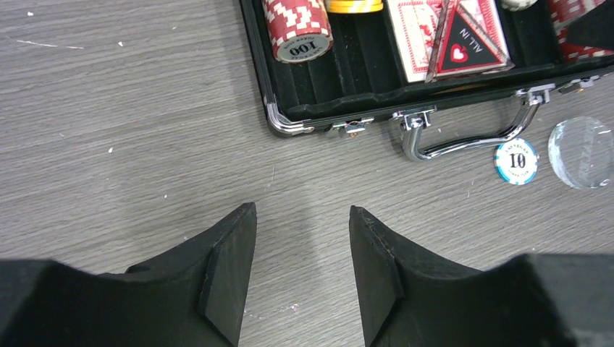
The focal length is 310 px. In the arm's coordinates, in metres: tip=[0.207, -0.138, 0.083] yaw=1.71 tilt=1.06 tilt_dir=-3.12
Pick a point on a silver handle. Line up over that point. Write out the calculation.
Silver handle: pixel (536, 95)
Going straight down, the gripper lands at: (281, 218)
Offset right in the image ≈ 0.184 m
Offset up in the image ≈ 0.090 m
Image right, in the arm's axes = (cos(yaw), sin(yaw)) = (cos(1.71), sin(1.71)) = (-0.139, 0.990)
Image up, in the arm's axes = (-sin(yaw), cos(yaw)) = (-0.990, -0.139)
Move = offset right * image right + offset up * image up = 0.184 * (-0.139, 0.990) + 0.090 * (-0.990, -0.139) = (-0.115, 0.170) m
Goal = tip + move = (0.207, -0.138) + (-0.115, 0.170) = (0.092, 0.032) m
Distance to move = sqrt((-0.115)^2 + 0.170^2) = 0.205 m
Lined up before the move (within 0.02 m)? 0.205 >= 0.02, so no
